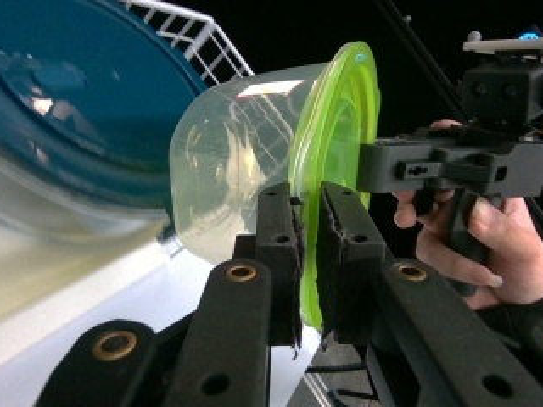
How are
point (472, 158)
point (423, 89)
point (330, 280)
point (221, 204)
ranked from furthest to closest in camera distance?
point (423, 89)
point (472, 158)
point (221, 204)
point (330, 280)

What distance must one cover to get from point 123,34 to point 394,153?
0.17 m

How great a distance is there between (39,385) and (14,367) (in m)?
0.03

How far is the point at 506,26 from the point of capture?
942 millimetres

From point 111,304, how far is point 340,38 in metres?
1.01

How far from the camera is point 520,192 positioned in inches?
7.78

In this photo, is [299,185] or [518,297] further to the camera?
[518,297]

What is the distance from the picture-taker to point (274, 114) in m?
0.14

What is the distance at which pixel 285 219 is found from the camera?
0.285 ft

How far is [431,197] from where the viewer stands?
0.22 meters

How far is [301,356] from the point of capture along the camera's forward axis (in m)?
0.57

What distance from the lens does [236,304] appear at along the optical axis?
6.2 centimetres

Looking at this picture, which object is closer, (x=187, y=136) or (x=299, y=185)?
(x=299, y=185)

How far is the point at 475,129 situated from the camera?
0.22 metres

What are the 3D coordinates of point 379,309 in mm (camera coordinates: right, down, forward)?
(22, 22, 76)

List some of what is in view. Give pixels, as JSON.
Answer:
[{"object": "dark blue lid", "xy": [55, 94]}]

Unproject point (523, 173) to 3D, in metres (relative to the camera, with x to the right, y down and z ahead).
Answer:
(0.133, -0.016, 0.193)

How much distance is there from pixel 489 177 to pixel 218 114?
134 mm
